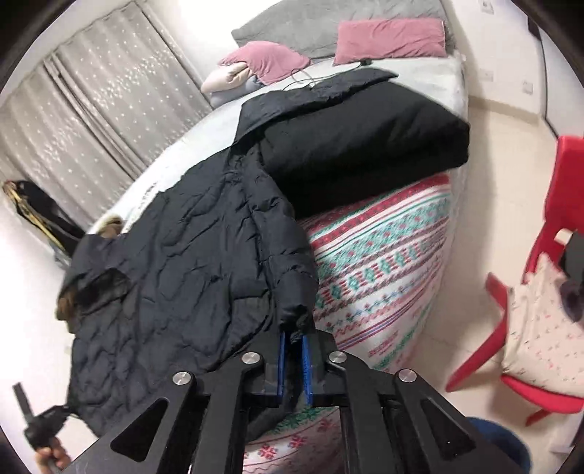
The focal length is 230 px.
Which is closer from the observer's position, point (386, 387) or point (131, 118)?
point (386, 387)

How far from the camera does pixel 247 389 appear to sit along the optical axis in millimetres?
71

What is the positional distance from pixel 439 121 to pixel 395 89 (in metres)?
0.106

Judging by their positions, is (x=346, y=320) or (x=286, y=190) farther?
(x=286, y=190)

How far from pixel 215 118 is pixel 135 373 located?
135.8 cm

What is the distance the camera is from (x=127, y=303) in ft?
0.987

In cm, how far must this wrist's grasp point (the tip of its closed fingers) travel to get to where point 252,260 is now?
9.6

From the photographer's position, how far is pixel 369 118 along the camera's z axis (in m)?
0.213

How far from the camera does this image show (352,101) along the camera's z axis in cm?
26.2

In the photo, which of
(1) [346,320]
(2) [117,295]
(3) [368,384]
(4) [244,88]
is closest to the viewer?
(3) [368,384]

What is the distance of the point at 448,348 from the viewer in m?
0.660

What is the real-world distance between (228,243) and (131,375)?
8.42 inches

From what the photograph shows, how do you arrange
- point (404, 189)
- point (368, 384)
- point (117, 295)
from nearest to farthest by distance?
point (368, 384) < point (404, 189) < point (117, 295)

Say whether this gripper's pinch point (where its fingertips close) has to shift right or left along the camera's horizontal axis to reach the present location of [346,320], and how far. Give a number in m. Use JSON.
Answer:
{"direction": "right", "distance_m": 0.044}

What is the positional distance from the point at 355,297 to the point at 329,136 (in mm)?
170

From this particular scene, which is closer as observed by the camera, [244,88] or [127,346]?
[127,346]

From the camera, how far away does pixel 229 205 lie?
305 mm

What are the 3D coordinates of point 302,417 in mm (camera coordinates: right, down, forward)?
(6, 123, 142)

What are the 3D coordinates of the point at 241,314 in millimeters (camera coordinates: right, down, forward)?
(-46, 50, 189)

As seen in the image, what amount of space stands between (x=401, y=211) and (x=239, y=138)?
0.295m

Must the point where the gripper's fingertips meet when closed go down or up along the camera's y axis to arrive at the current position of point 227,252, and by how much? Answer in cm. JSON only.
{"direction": "up", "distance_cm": 4.2}

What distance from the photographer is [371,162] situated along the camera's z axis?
0.232m

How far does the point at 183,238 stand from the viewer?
33.3 centimetres

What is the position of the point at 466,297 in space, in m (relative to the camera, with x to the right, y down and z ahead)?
(0.705, 0.168, 0.720)

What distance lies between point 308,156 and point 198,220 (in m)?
0.210

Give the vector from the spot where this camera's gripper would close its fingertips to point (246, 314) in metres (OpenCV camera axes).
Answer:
(-0.041, 0.013, 0.057)

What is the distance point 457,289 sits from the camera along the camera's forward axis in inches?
29.77
